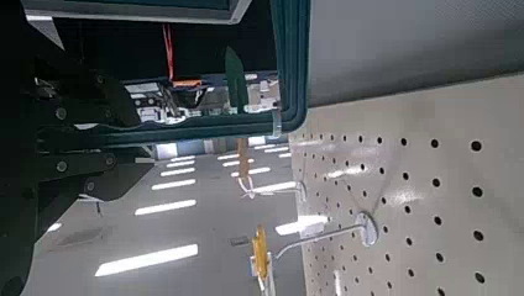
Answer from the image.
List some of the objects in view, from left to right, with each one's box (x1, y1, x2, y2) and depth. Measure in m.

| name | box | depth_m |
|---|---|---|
| red strap | [163, 23, 174, 83] | 1.389 |
| yellow handled tool | [252, 224, 268, 280] | 0.423 |
| white metal hook | [274, 212, 378, 261] | 0.282 |
| white pegboard | [290, 75, 524, 296] | 0.189 |

